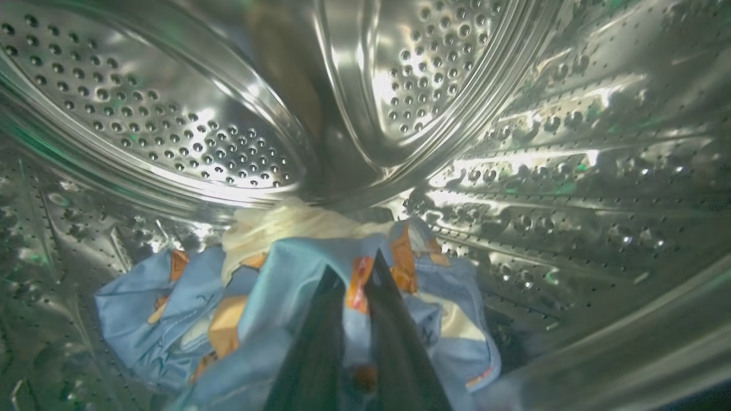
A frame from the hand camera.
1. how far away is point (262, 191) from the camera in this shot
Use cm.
34.8 centimeters
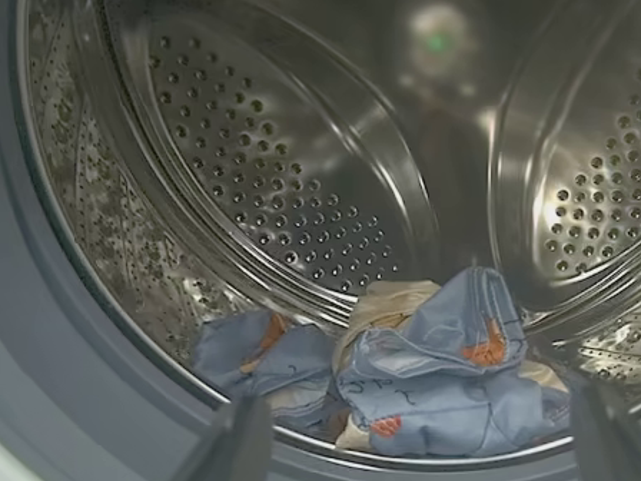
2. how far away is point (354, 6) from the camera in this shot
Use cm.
53.9 centimeters
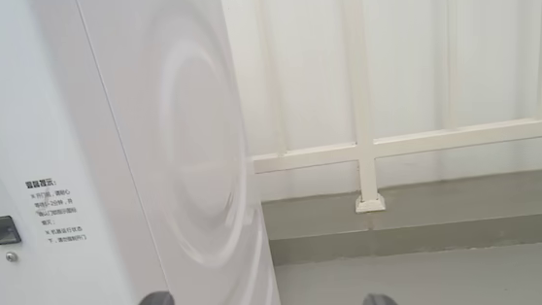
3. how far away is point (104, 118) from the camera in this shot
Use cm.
34.5 centimeters
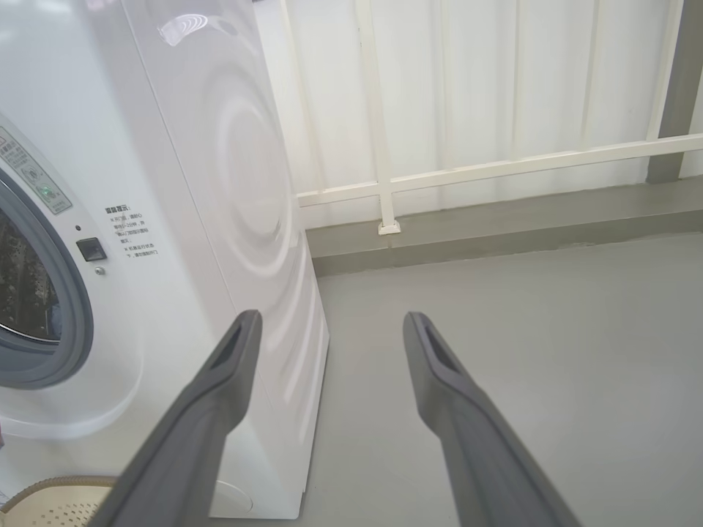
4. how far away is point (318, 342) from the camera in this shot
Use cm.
77.8 centimeters
